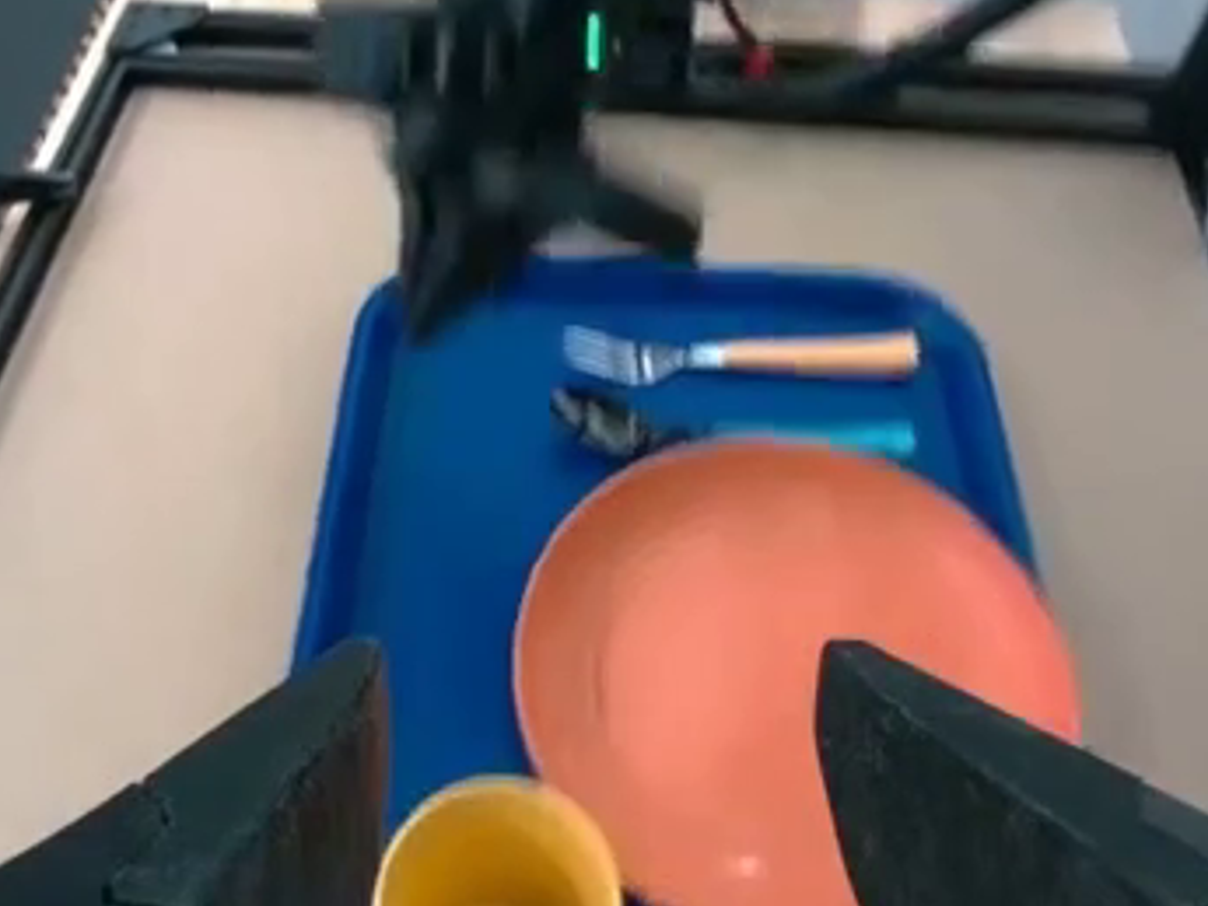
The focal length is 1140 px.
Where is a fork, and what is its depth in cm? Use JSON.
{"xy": [628, 362], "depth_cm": 71.7}
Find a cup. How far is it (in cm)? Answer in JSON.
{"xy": [498, 904], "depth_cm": 49.9}
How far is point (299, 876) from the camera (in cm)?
7.5
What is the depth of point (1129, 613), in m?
0.611
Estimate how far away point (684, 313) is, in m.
0.748
